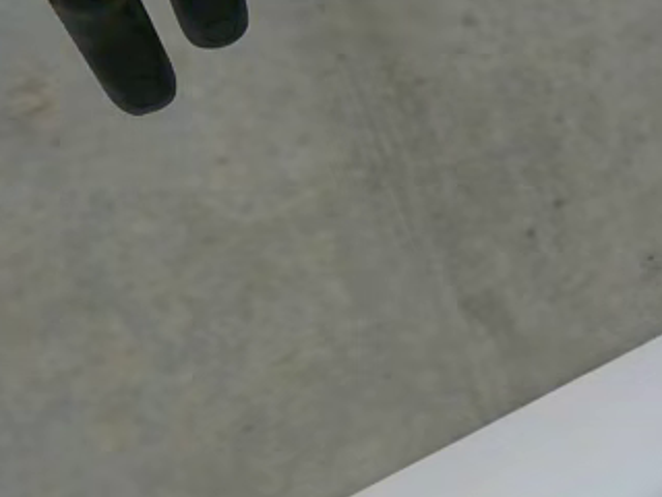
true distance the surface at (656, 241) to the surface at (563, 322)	0.127m
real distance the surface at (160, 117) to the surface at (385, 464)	0.359m
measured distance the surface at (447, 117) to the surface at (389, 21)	0.095m
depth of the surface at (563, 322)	0.763m
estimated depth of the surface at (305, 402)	0.721m
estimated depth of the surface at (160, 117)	0.679m
